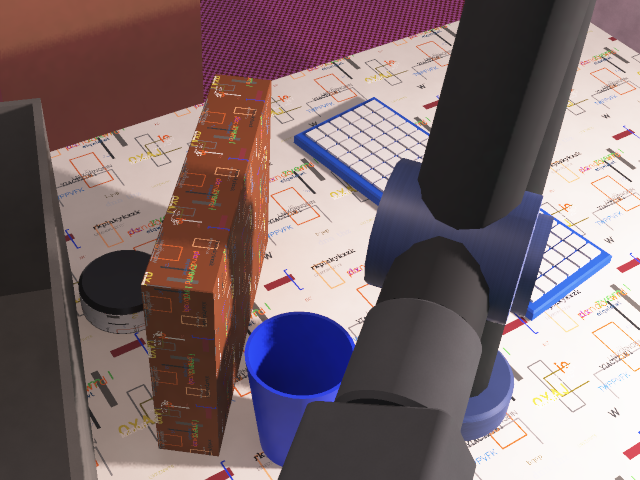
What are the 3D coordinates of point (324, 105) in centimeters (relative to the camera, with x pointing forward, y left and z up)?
(117.8, -0.6, 16.6)

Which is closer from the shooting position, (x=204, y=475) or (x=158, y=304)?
(x=158, y=304)

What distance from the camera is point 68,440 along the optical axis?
549mm

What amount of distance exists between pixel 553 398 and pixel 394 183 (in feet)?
1.334

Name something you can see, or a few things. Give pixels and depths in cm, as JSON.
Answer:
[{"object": "can", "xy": [114, 291], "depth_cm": 88.6}, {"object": "cup", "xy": [293, 369], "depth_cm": 80.9}]

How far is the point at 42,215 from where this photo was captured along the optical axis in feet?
2.833

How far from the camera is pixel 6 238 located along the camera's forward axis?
0.871m

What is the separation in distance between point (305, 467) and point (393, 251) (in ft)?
0.460

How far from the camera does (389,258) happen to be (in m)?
0.542

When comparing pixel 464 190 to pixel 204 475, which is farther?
pixel 204 475

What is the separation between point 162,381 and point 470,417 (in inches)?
10.27

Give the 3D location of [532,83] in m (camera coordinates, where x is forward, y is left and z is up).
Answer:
(0.480, -0.107, 0.079)

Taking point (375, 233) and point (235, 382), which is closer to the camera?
point (375, 233)

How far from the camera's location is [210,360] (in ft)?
2.350

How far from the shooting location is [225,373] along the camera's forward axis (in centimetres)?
78.1

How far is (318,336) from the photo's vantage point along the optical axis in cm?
78.3

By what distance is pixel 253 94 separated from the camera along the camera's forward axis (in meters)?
0.840

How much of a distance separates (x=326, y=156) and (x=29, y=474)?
48.4cm
